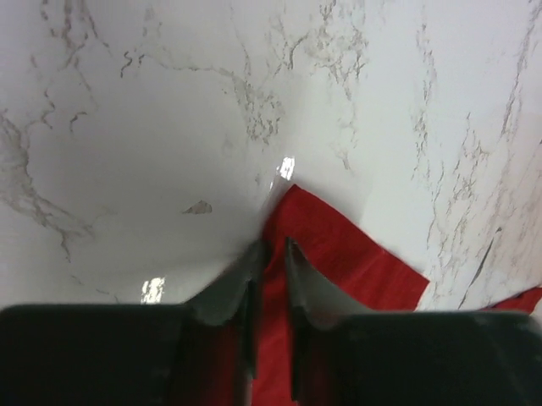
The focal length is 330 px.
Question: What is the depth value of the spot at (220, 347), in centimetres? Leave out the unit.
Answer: 5.1

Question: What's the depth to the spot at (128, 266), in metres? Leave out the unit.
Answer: 0.123

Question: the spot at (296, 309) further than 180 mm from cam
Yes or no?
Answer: No

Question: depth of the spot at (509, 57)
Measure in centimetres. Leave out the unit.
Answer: 20.5

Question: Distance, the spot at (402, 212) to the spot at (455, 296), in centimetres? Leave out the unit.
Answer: 15.8

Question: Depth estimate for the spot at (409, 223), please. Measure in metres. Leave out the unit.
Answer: 0.216

